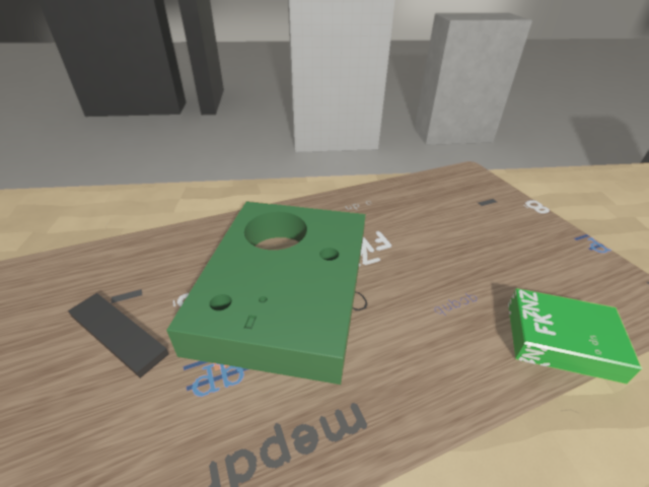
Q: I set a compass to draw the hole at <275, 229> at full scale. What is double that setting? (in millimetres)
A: ~53 mm
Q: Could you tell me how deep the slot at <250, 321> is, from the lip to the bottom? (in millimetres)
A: ~3 mm
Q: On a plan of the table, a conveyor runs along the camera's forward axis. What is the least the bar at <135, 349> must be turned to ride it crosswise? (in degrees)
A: ~35 deg
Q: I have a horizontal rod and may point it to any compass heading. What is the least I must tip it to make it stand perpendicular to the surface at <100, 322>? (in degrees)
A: ~90 deg
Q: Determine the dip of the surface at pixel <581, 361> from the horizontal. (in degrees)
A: ~89 deg
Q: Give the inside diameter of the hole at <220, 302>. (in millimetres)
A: ~15 mm
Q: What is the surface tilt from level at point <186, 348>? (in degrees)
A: ~90 deg
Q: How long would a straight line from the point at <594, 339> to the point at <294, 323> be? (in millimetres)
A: ~198 mm
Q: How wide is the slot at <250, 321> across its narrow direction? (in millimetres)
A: ~5 mm
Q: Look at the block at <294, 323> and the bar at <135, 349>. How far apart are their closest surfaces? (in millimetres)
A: ~6 mm
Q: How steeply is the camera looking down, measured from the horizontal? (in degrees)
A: ~40 deg
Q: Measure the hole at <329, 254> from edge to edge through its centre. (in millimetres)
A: ~16 mm
